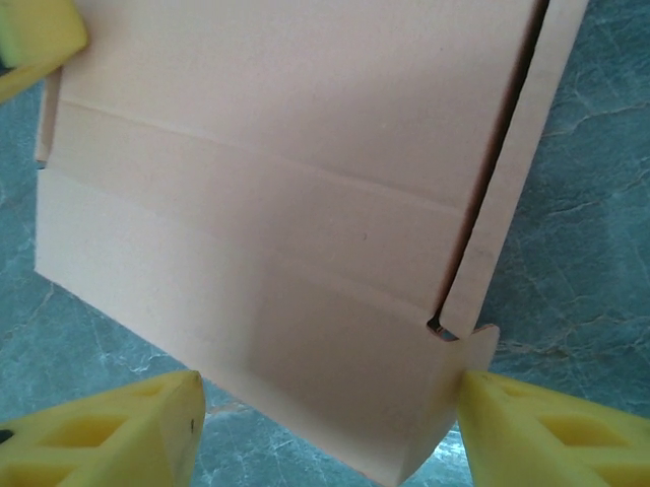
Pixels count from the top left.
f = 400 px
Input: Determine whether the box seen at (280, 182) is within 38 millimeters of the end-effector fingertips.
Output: no
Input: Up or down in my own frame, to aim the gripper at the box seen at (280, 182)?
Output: up
